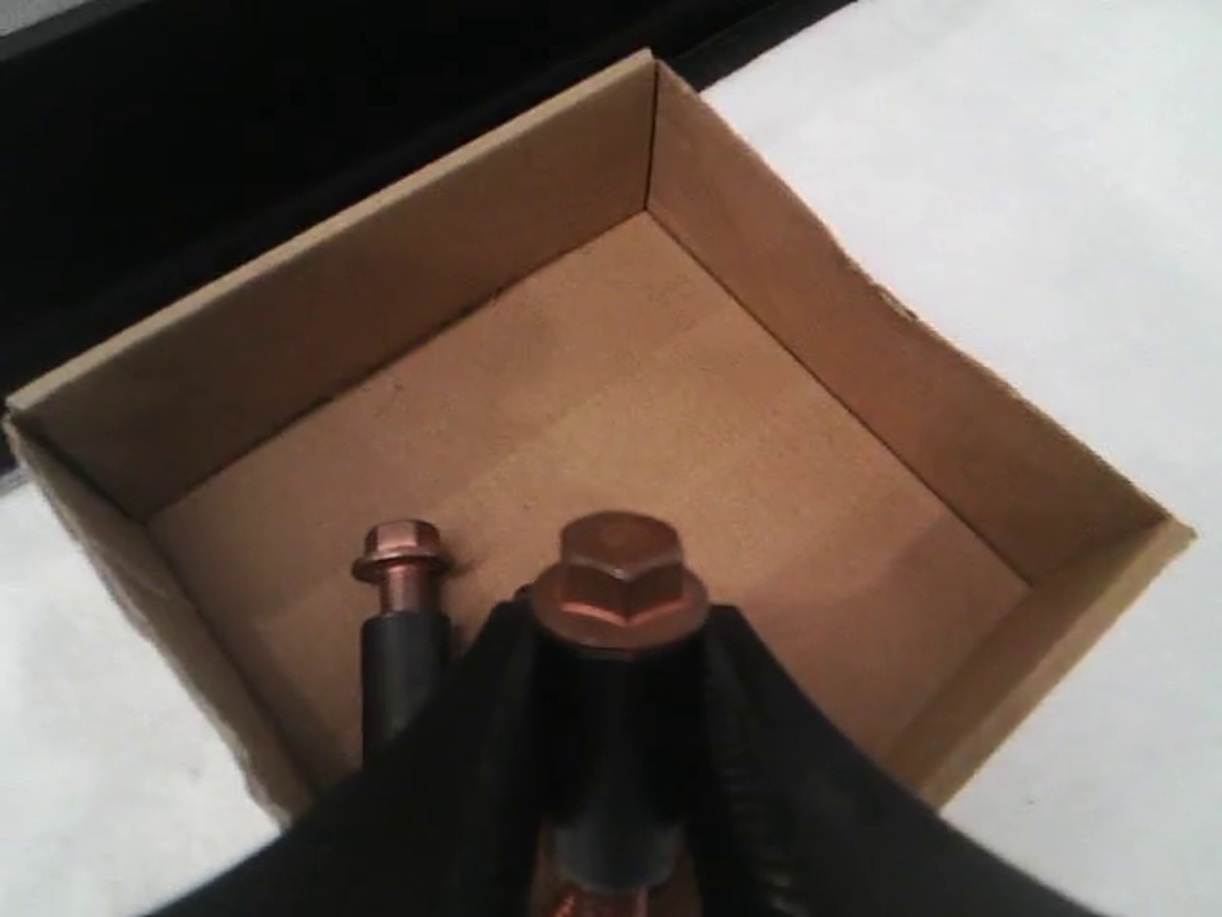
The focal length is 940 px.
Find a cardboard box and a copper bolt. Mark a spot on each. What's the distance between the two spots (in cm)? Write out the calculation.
Cardboard box: at (592, 314), depth: about 22.8 cm
Copper bolt: at (401, 562), depth: about 18.6 cm
Gap across the image: about 6.5 cm
Depth gap = 22.8 - 18.6 = 4.2 cm
Distance = sqrt(gap across the image^2 + depth gap^2) = sqrt(6.5^2 + 4.2^2) = 7.7 cm
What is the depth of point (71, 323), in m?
0.222
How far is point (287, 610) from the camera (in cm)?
19.3
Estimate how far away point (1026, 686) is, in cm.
15.1
